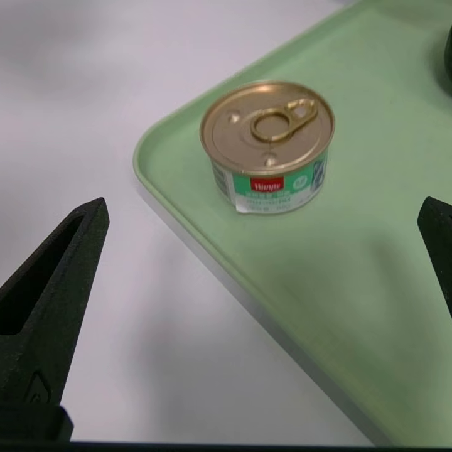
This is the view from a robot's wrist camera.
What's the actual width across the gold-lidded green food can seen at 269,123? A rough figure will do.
approximately 0.06 m
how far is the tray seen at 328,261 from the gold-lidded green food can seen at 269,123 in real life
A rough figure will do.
approximately 0.07 m
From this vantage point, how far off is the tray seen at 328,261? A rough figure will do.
approximately 0.19 m
